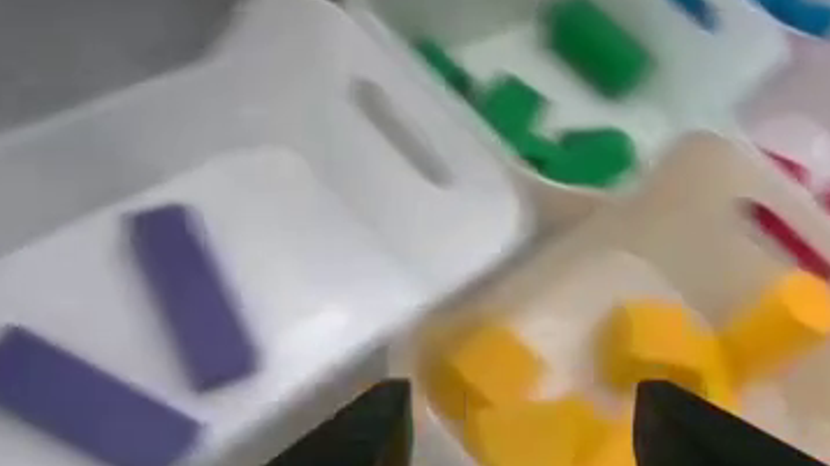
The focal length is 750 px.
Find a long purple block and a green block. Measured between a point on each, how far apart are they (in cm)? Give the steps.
Long purple block: at (33, 376), depth ~ 26.0 cm
Green block: at (590, 40), depth ~ 42.0 cm
Difference across the image ~ 28.3 cm
Depth difference = 42.0 - 26.0 = 16.0 cm
Distance = sqrt(difference across the image**2 + depth difference**2) = sqrt(28.3**2 + 16.0**2) = 32.5 cm
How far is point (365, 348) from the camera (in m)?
0.21
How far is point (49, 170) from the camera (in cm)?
27.3
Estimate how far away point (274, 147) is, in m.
0.34
